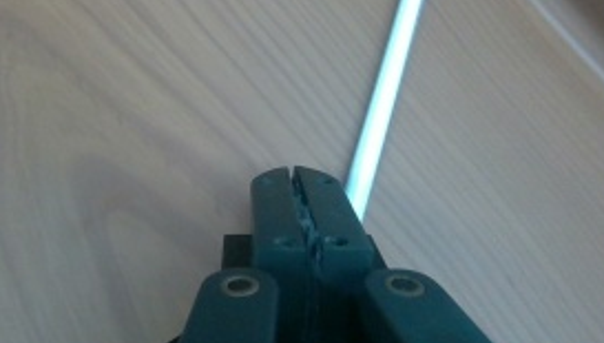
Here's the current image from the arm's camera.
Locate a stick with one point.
(x=397, y=49)
